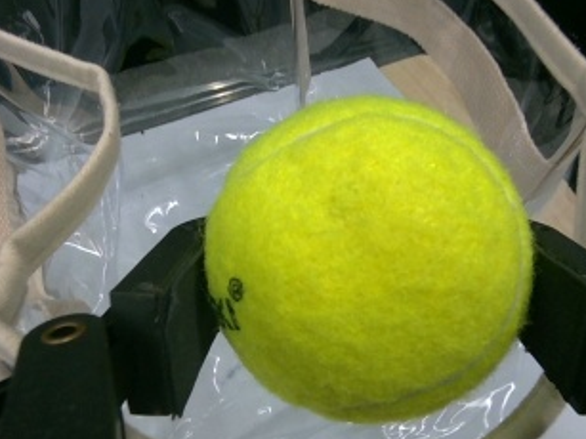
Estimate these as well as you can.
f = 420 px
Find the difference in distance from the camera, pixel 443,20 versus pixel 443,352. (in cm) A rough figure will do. Approx. 14 centimeters
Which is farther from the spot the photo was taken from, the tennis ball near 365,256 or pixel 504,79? Pixel 504,79
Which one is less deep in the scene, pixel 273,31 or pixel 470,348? Pixel 470,348
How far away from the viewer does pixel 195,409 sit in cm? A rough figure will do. Approx. 26 centimeters
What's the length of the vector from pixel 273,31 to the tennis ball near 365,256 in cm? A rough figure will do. Approx. 26 centimeters
